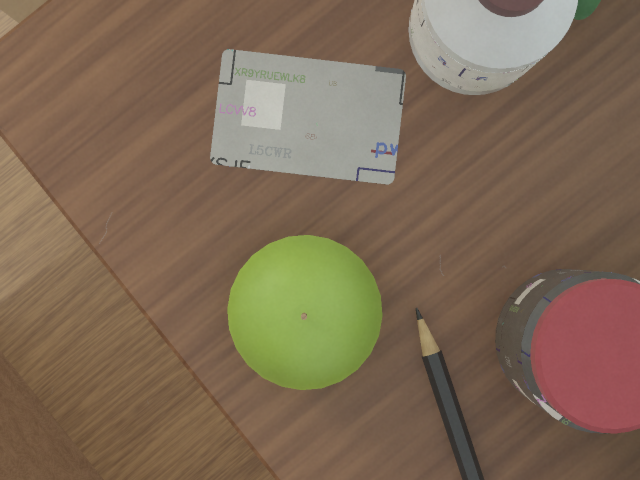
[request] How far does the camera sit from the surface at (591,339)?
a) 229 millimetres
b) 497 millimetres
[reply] b) 497 millimetres
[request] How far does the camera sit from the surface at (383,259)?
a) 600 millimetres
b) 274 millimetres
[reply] a) 600 millimetres
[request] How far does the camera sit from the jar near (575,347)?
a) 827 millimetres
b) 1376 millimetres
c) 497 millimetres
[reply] c) 497 millimetres
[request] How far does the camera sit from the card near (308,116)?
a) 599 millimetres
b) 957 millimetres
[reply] a) 599 millimetres
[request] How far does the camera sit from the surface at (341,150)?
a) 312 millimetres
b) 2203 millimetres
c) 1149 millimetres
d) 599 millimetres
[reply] d) 599 millimetres
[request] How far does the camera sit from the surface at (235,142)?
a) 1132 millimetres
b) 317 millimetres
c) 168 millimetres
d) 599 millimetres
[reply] d) 599 millimetres
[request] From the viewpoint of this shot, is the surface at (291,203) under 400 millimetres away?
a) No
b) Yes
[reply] a) No
